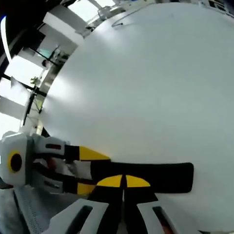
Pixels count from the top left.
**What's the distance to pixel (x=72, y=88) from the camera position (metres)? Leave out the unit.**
0.340

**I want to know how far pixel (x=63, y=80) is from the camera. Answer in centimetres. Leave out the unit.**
47.7

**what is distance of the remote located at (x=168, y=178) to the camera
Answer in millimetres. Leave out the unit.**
92

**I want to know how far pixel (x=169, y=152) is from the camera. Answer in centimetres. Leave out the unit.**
11.3

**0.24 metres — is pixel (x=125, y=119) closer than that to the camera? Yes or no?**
yes

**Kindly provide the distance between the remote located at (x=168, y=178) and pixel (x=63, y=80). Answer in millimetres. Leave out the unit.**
585

